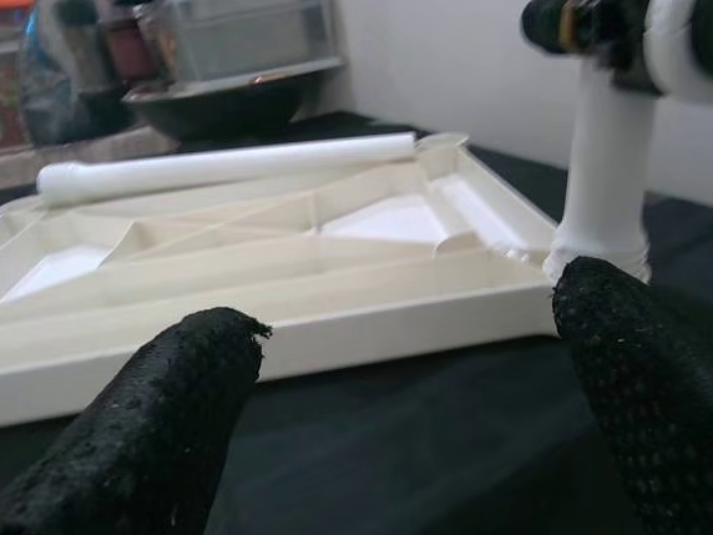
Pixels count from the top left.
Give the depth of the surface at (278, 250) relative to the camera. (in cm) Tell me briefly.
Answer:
35 centimetres or so.
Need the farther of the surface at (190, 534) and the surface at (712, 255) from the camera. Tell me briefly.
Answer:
The farther one is the surface at (712, 255).
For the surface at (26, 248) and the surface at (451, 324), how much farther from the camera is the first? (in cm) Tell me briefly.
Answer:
17 centimetres behind.
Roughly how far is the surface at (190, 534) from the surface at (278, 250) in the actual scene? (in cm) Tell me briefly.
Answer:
About 29 centimetres, straight-line.
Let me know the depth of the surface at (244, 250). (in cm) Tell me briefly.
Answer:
Estimated at 35 centimetres.
